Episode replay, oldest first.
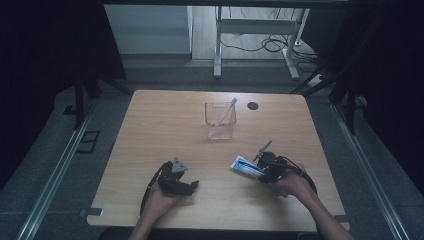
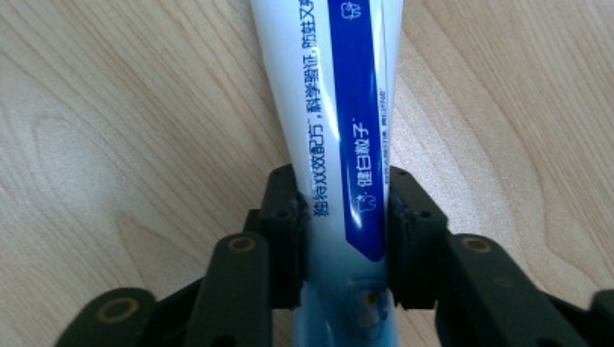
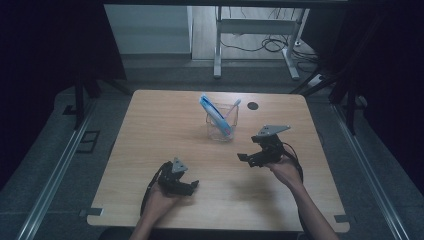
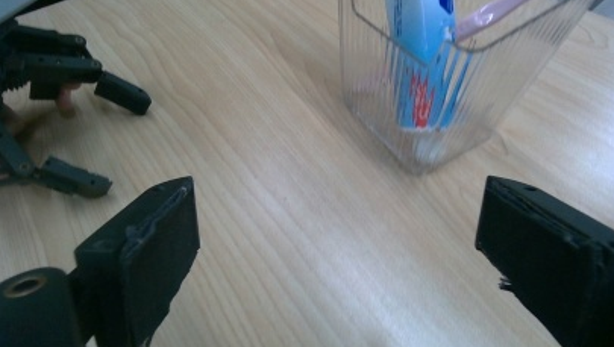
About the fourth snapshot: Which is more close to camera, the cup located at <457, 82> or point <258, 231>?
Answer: That would be the cup located at <457, 82>.
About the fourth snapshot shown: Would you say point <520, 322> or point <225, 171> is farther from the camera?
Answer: I'd go with point <225, 171>.
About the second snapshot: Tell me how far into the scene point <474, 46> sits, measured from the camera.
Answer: Somewhere near 11.8 centimeters.
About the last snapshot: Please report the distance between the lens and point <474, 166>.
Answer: Point <474, 166> sits about 23.3 centimeters away.
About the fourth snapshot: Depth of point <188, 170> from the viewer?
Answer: Roughly 24.6 centimeters from the viewpoint.
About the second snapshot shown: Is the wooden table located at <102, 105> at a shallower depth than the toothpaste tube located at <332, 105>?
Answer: No
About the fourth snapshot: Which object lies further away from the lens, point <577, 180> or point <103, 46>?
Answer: Probably point <103, 46>.
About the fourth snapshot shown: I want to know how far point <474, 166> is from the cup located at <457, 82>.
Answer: Roughly 9.8 centimeters in a straight line.
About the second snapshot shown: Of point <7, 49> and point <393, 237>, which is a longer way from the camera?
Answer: Farther: point <7, 49>
